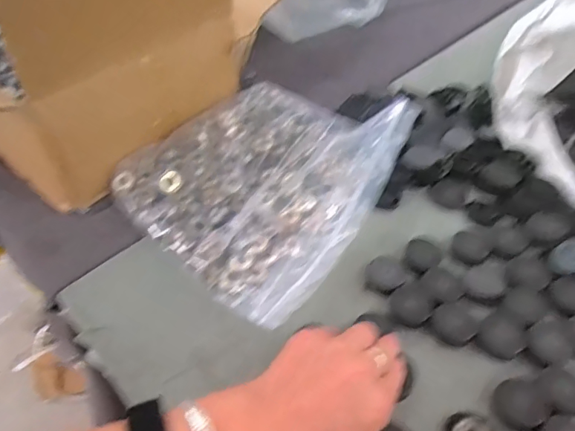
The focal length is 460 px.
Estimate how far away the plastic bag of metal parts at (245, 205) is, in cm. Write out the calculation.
Endpoints: (407, 98), (221, 303)
Actual span: about 26.9 cm
Apparent span = sqrt((407 - 221)^2 + (303 - 98)^2) = 277 px
Distance from the camera = focal length * actual span / apparent span = 460 * 26.9 / 277 = 44.7 cm
